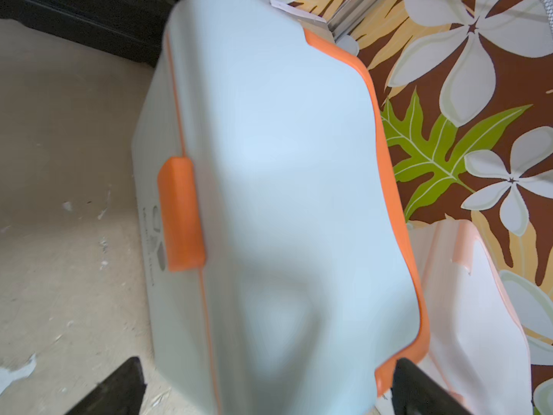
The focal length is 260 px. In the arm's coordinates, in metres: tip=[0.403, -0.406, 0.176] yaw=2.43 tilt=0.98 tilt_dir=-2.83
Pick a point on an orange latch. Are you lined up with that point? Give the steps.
Orange latch: pixel (176, 185)
Spot straight below the gripper: (256, 370)
Offset right in the picture ≈ -0.035 m
Offset up in the picture ≈ 0.069 m
Picture right, in the arm's axes = (cos(yaw), sin(yaw)) = (cos(2.43), sin(2.43)) = (-0.757, 0.653)
Picture up, in the arm's axes = (-sin(yaw), cos(yaw)) = (-0.653, -0.757)
Move = offset right · picture right + offset up · picture up = -0.035 · (-0.757, 0.653) + 0.069 · (-0.653, -0.757) = (-0.019, -0.075) m
Target = tip + move = (0.403, -0.406) + (-0.019, -0.075) = (0.384, -0.481) m
Distance to move = √((-0.019)² + (-0.075)²) = 0.077 m
Lined up (within 0.02 m)? 0.077 ≥ 0.02, so no
